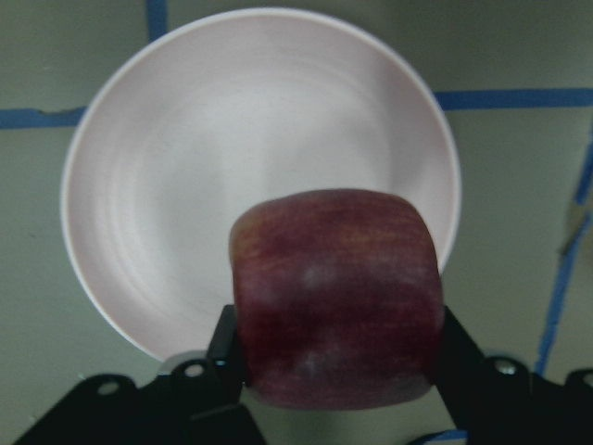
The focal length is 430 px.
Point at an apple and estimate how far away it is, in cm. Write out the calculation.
Location: (336, 280)
Edge pixels: (327, 190), (349, 408)
Size in the image = sqrt((349 - 327)^2 + (408 - 190)^2) = 219 px
Physical size ≈ 6.7 cm
Depth = focal length * physical size / size in the image = 430 * 6.7 / 219 = 13.2 cm
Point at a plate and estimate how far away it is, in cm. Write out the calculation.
Location: (250, 107)
Edge pixels: (63, 229), (437, 106)
Size in the image = sqrt((437 - 63)^2 + (229 - 106)^2) = 394 px
Physical size ≈ 18.5 cm
Depth = focal length * physical size / size in the image = 430 * 18.5 / 394 = 20.2 cm
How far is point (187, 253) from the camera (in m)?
0.239
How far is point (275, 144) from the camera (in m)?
0.225
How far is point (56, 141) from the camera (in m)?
0.219
